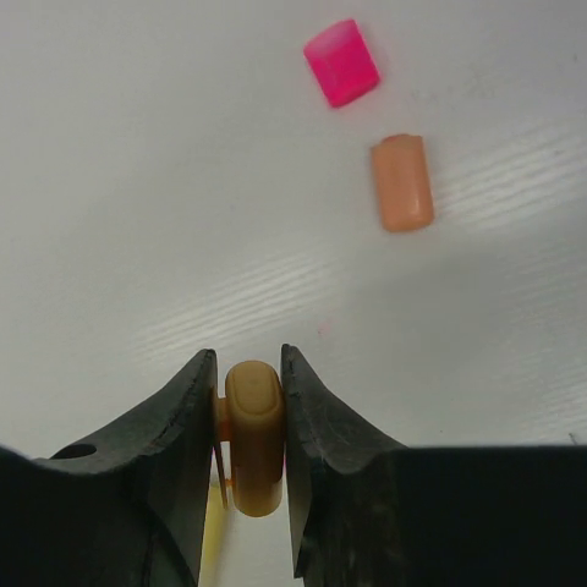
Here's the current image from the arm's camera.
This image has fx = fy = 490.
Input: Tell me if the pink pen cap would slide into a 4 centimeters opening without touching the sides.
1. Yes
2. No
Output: 1
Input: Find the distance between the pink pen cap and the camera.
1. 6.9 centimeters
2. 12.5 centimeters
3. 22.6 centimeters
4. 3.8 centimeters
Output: 3
